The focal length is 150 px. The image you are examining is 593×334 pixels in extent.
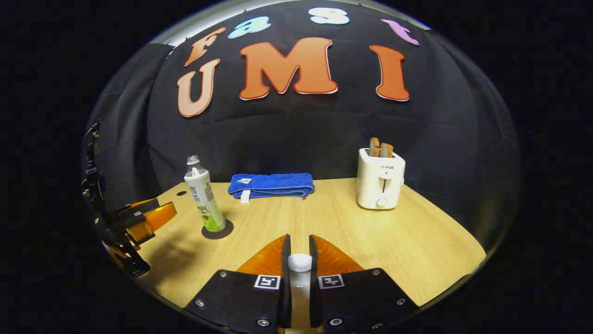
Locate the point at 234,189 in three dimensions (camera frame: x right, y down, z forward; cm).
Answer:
(-26.6, 8.5, 58.6)

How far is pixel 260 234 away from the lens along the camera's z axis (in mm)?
336

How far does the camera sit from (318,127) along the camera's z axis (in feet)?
1.858

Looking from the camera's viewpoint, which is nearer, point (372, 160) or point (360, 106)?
point (372, 160)

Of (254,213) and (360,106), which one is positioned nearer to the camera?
(254,213)

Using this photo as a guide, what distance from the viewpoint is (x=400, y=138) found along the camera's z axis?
20.99 inches

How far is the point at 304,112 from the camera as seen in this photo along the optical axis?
1.765 feet

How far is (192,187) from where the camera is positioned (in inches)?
10.81

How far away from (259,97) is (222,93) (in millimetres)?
178

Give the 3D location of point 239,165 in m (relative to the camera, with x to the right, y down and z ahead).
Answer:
(-0.269, -0.029, 0.661)

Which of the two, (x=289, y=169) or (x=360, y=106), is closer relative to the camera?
(x=360, y=106)

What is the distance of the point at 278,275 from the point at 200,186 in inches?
11.64

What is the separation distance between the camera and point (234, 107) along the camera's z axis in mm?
534

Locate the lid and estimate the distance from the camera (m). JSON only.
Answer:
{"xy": [299, 262], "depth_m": 0.096}

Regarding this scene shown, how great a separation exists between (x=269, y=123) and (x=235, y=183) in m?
0.337

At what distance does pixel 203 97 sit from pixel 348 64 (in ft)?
2.123

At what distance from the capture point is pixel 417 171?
57.2 cm

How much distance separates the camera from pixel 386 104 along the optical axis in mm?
474
